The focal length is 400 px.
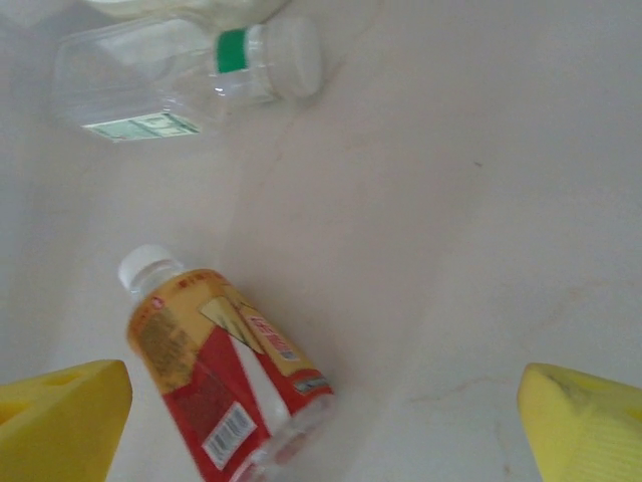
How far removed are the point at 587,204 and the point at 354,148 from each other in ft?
0.360

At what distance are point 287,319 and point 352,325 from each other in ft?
0.124

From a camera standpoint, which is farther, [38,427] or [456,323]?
[456,323]

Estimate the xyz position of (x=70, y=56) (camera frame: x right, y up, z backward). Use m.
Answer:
(-0.150, 0.111, -0.235)

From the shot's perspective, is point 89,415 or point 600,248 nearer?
point 89,415

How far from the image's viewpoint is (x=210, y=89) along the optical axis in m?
0.214

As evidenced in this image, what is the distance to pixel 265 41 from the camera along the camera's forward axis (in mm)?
198

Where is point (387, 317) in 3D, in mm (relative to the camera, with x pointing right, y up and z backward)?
(33, -37, -188)

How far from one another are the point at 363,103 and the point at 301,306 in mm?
114

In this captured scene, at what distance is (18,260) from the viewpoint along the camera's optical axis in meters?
0.339

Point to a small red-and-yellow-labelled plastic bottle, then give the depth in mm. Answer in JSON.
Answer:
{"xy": [226, 382], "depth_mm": 157}

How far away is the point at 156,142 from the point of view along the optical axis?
0.926 ft

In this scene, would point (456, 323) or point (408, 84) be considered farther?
point (408, 84)

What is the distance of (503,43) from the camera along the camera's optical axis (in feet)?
0.605

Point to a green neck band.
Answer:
[232,50]

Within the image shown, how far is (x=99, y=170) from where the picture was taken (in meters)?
0.307

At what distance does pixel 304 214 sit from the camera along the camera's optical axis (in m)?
0.218

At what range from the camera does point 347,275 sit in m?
0.201

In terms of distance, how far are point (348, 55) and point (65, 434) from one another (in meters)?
0.214
